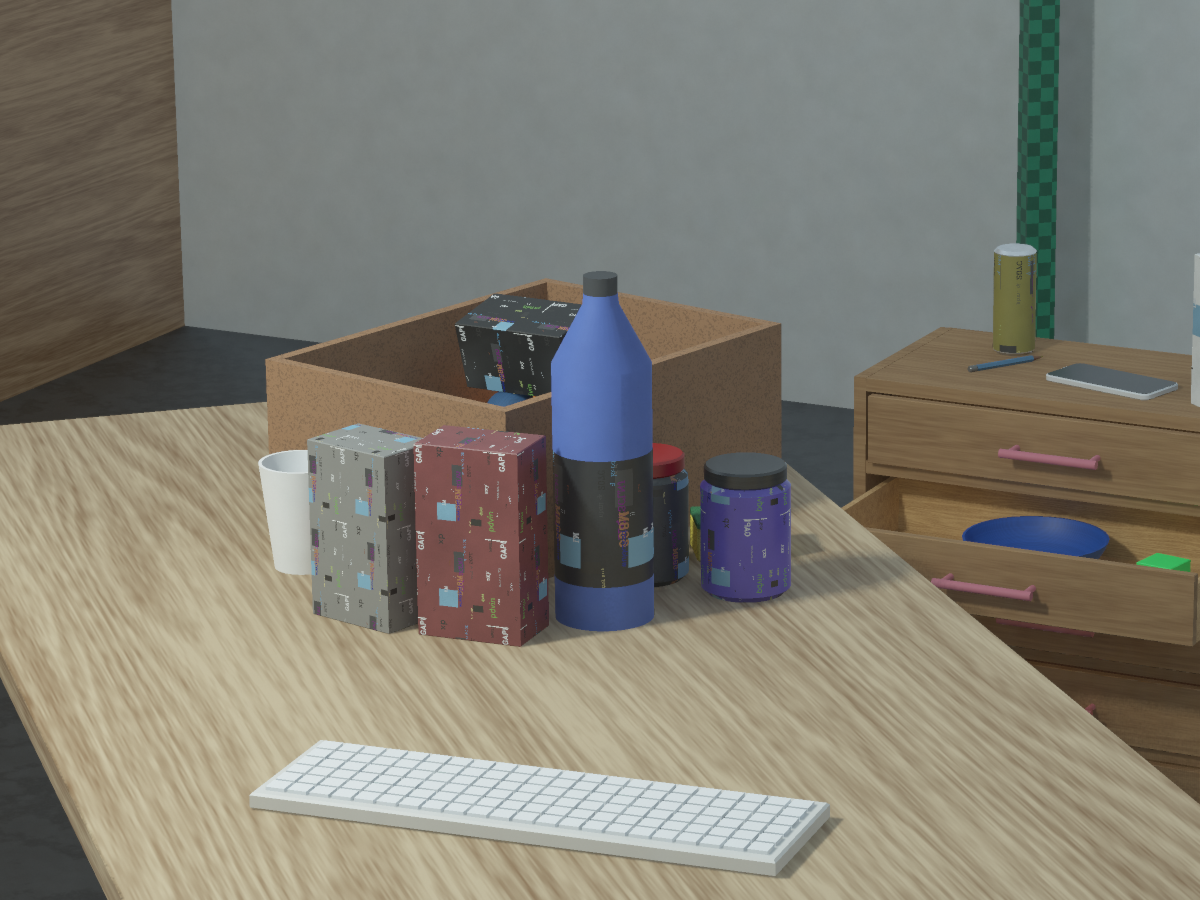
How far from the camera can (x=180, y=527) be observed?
13.246 ft

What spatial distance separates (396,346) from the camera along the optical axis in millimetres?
4090

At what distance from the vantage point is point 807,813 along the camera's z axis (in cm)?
325.1

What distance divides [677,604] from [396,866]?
0.662 m

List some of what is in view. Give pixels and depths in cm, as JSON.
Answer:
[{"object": "box", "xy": [513, 342], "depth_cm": 401.6}]

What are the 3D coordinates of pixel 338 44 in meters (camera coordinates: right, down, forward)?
(-0.456, -0.708, 7.400)

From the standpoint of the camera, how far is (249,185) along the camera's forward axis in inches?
297.74

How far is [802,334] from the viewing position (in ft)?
23.345

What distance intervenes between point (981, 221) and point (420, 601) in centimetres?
333.0

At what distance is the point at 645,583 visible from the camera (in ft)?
12.238

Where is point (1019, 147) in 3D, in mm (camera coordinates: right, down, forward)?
(660, -476, 6666)

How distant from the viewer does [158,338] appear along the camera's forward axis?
24.999 feet

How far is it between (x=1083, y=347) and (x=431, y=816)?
88.86 inches

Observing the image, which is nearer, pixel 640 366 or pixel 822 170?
pixel 640 366

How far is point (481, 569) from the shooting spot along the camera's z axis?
3.678m

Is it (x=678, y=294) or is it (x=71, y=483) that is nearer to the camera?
(x=71, y=483)

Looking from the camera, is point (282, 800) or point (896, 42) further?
point (896, 42)

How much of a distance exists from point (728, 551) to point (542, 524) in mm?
183
